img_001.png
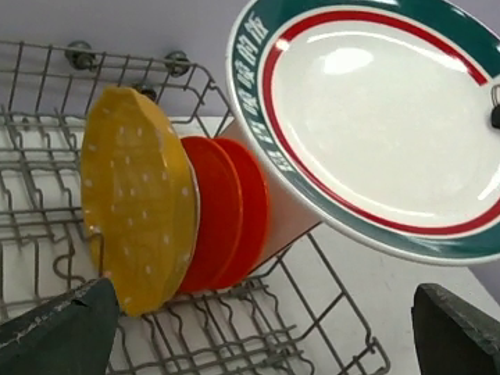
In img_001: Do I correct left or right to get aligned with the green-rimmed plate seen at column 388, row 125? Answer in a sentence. Compared with the jaws, the green-rimmed plate seen at column 388, row 125 is off to the right.
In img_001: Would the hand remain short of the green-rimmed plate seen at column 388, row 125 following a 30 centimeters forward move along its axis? No
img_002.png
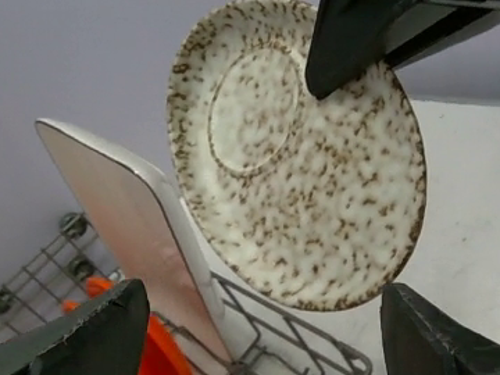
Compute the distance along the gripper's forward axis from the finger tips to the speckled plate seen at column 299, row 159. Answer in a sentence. Along where the gripper points, the separation between its tips and the speckled plate seen at column 299, row 159 is 9.3 centimeters.
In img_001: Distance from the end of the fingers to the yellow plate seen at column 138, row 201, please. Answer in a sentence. The Euclidean distance from the gripper fingertips to the yellow plate seen at column 138, row 201 is 34.1 centimeters.
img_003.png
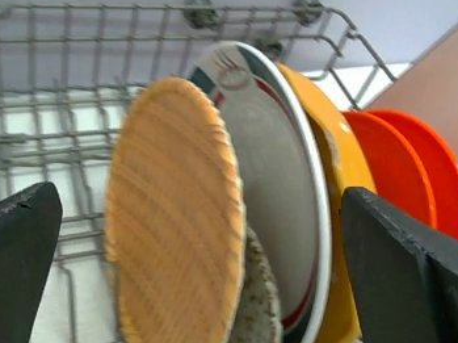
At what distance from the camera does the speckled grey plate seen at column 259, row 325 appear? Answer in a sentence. The speckled grey plate seen at column 259, row 325 lies at roughly 25.5 centimeters from the camera.
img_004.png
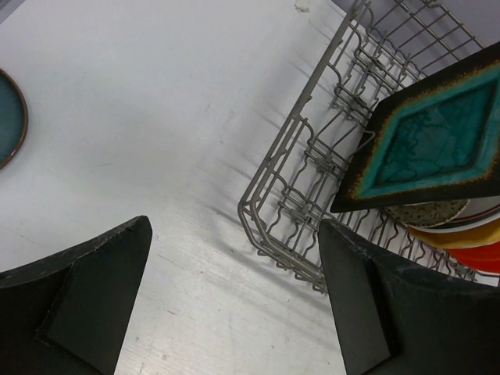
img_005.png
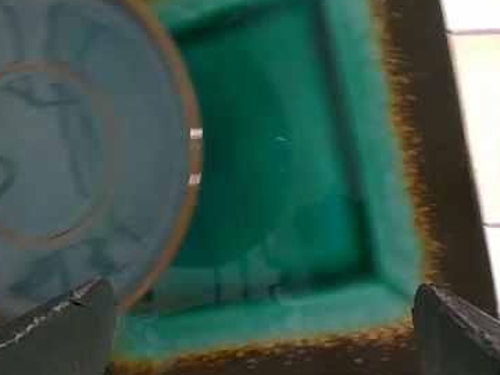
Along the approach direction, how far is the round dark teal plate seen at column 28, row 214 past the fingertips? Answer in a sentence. Depth-wise, along the approach, the round dark teal plate seen at column 28, row 214 lies in front of the fingers by 5.1 centimeters.
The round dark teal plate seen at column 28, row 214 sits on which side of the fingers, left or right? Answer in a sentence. Relative to the gripper, the round dark teal plate seen at column 28, row 214 is on the left.
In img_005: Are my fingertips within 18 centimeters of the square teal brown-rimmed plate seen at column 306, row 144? Yes
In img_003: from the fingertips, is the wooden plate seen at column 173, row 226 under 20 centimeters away Yes
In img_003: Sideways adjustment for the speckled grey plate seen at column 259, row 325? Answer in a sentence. The lateral offset of the speckled grey plate seen at column 259, row 325 from the gripper fingertips is 2.7 centimeters to the right.
